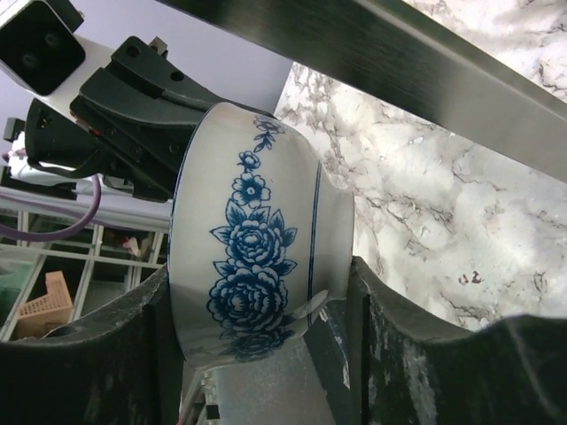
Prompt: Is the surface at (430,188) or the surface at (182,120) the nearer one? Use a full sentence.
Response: Between the surface at (430,188) and the surface at (182,120), the one more in the foreground is the surface at (182,120).

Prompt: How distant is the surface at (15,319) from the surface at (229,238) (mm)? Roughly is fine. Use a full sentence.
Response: Between the surface at (229,238) and the surface at (15,319), the distance is 2689 millimeters.

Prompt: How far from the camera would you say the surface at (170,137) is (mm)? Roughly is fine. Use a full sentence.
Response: Along the camera's viewing axis, the surface at (170,137) is 220 millimeters out.

